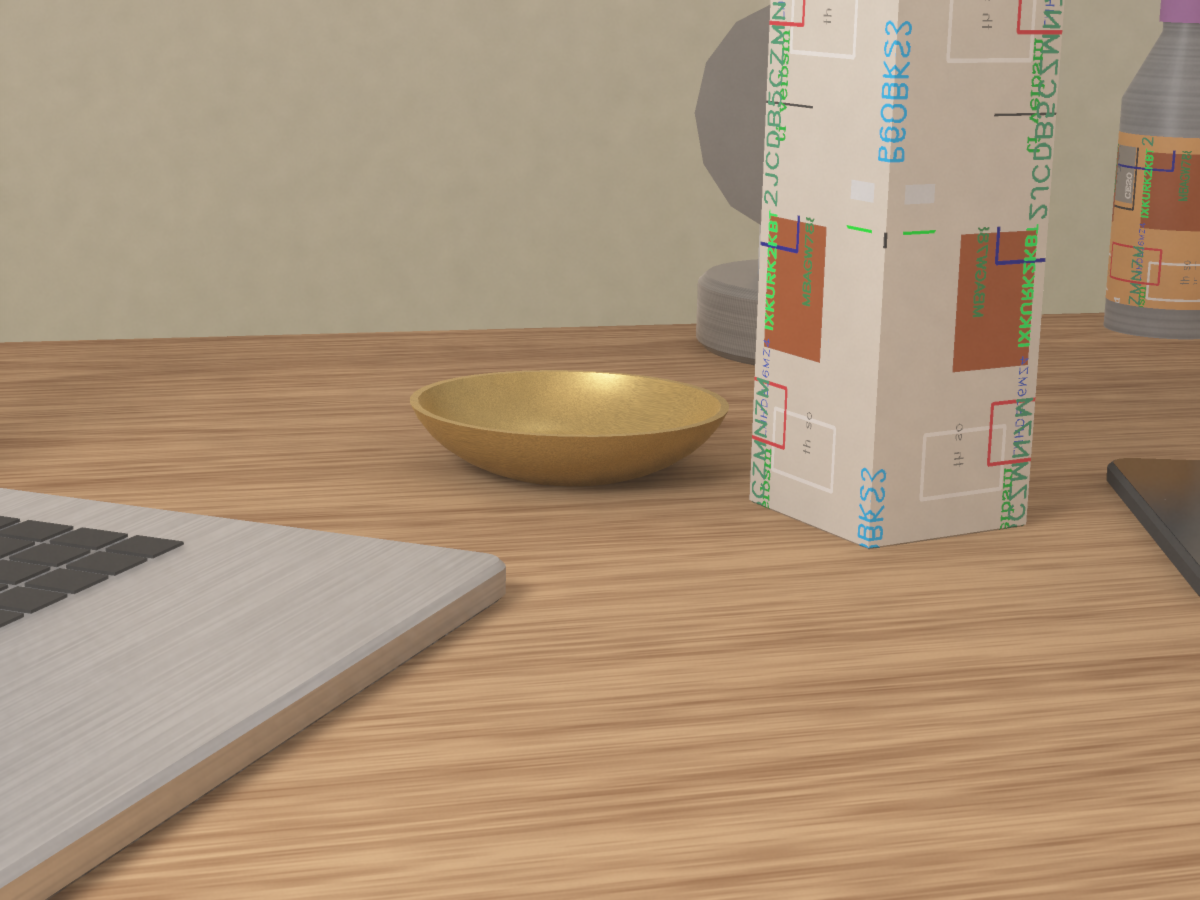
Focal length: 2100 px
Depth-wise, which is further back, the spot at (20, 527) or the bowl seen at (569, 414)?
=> the bowl seen at (569, 414)
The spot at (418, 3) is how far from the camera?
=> 3412 millimetres
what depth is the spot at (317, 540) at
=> 621 millimetres
